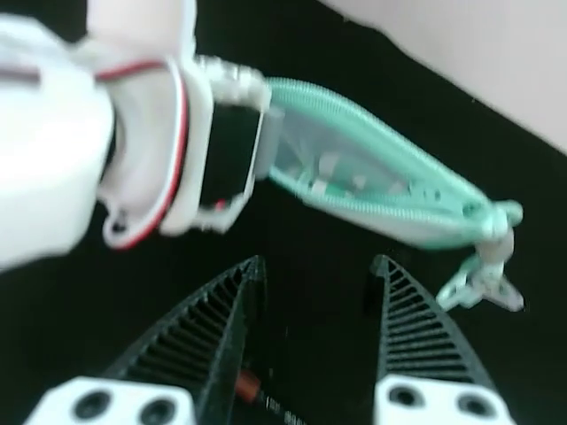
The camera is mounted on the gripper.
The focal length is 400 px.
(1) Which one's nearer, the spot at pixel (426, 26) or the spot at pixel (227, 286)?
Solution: the spot at pixel (227, 286)
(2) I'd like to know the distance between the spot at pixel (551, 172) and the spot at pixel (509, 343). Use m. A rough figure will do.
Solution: around 0.19 m
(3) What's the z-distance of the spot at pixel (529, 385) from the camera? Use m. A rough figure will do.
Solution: around 0.33 m
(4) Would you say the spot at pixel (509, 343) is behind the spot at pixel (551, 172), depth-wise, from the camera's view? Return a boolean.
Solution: false
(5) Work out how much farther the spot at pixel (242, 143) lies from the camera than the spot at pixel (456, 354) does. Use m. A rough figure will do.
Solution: around 0.05 m
